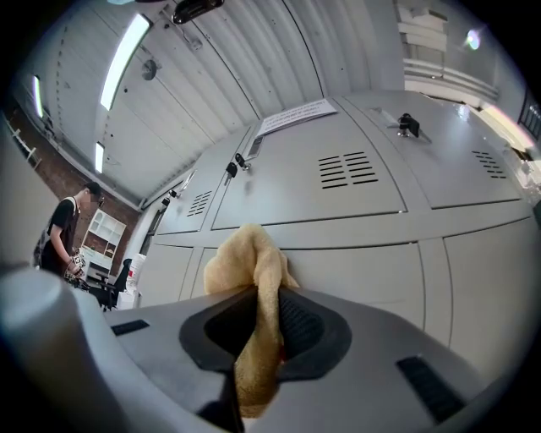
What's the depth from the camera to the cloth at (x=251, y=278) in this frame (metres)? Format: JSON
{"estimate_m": 0.105}

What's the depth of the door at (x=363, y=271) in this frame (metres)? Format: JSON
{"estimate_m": 0.086}

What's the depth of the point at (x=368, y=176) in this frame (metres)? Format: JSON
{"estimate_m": 0.123}

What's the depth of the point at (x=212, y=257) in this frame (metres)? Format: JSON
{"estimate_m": 0.166}

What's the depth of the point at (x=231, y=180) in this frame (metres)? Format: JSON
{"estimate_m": 0.249}

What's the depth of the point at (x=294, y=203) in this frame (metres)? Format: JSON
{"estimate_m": 0.151}

